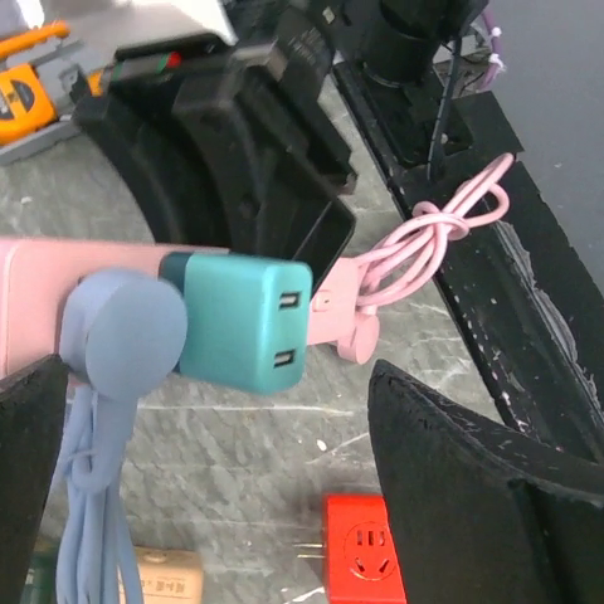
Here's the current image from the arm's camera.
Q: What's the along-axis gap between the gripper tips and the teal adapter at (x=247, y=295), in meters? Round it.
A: approx. 0.02 meters
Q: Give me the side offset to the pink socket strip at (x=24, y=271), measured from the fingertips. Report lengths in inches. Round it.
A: 2 inches to the left
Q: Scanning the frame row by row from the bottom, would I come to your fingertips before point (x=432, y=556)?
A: no
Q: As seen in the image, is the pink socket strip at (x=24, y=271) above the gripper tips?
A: yes
